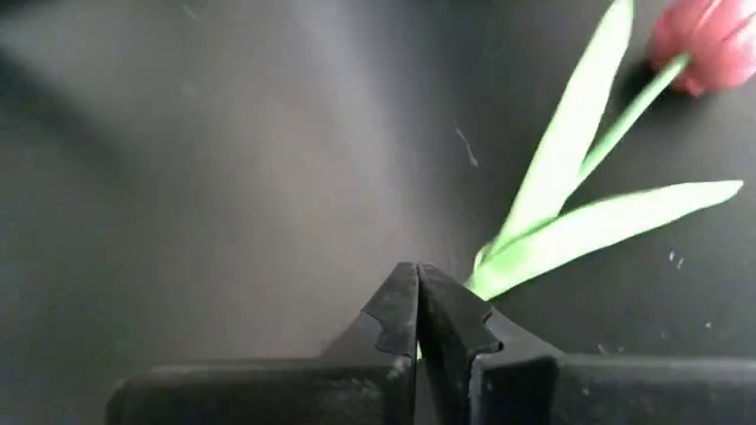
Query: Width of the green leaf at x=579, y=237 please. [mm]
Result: approximately 15 millimetres
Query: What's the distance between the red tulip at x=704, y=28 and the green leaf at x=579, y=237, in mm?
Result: approximately 88 millimetres
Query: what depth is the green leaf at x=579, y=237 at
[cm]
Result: approximately 13.4 centimetres
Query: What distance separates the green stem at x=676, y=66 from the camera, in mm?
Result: approximately 142 millimetres
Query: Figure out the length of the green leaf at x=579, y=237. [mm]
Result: approximately 89 millimetres
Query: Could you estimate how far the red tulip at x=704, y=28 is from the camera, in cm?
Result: approximately 13.6 centimetres
